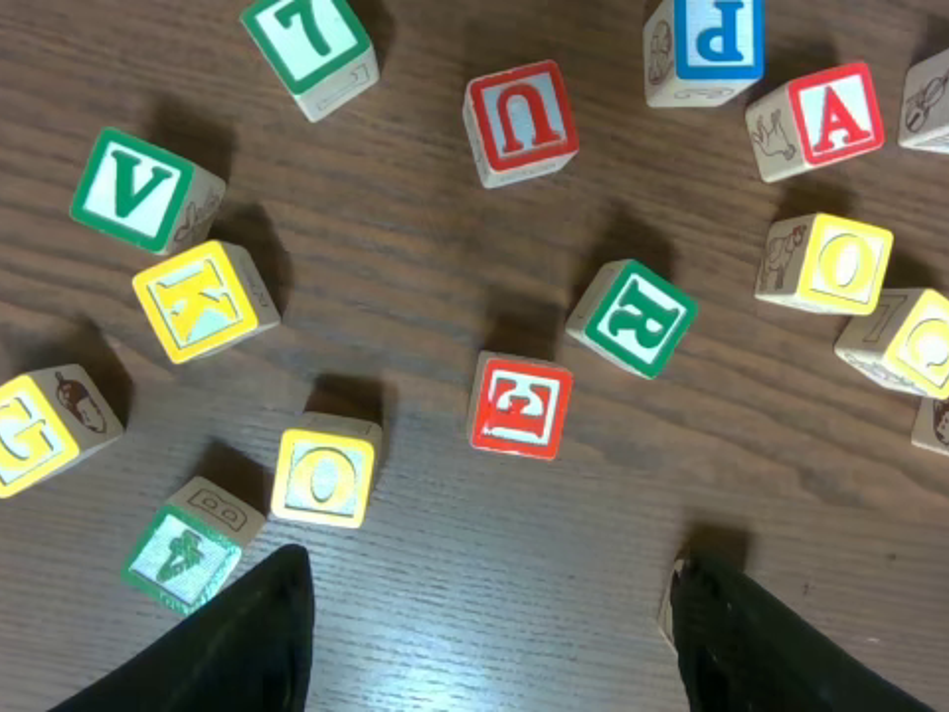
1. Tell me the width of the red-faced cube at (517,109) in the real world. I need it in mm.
around 32 millimeters
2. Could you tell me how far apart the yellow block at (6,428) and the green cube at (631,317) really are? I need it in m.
around 0.199 meters
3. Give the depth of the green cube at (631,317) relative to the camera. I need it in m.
around 0.210 meters
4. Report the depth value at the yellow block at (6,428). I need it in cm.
around 19.6 centimeters
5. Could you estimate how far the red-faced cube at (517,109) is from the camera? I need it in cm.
around 20.2 centimeters
